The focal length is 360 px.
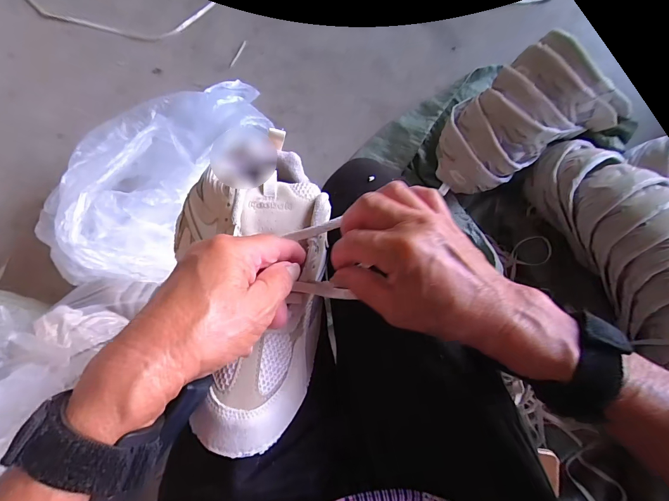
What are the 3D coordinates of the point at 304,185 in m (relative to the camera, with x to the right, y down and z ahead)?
(-0.025, -0.055, 0.299)

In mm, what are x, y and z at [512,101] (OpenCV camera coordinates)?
(282, -236, 562)

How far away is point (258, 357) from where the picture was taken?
0.251 metres

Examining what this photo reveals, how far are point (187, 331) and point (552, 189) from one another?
2.061 feet

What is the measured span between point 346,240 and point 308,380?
127 mm

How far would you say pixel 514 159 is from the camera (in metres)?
0.621

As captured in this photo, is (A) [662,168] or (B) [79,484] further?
(A) [662,168]

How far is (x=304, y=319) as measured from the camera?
0.947 ft

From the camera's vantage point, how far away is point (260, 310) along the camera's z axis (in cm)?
20.2

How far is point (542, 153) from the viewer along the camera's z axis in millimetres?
644

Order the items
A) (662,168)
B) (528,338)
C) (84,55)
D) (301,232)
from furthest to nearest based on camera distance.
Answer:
(84,55)
(662,168)
(301,232)
(528,338)

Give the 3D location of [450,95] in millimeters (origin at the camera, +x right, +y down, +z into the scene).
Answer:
(237, -318, 727)

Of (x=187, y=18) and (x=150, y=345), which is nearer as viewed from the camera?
(x=150, y=345)

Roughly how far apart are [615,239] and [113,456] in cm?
68.2

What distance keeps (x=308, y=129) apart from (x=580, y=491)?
2.648ft

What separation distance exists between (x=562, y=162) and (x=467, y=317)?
553 millimetres

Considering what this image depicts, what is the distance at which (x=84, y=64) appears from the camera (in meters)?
0.772

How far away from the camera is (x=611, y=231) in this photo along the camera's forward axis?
1.833ft

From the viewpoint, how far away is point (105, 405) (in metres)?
0.153

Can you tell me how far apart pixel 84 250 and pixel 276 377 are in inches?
14.75

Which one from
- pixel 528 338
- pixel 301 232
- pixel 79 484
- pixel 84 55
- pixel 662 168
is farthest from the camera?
pixel 84 55

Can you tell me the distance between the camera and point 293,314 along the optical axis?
0.893 ft

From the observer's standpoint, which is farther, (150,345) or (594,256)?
(594,256)
